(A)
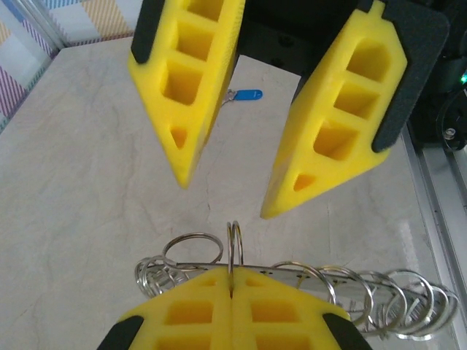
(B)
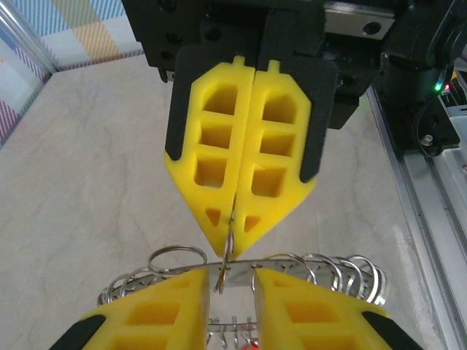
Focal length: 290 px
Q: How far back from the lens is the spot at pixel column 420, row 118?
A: about 0.357 meters
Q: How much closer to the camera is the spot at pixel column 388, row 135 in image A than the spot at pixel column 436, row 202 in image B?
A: 0.231 meters
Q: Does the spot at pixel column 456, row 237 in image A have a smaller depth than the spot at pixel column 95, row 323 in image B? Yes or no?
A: no
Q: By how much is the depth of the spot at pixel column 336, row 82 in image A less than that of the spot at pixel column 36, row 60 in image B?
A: 0.659 meters
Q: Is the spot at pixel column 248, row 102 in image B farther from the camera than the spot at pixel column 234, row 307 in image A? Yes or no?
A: yes
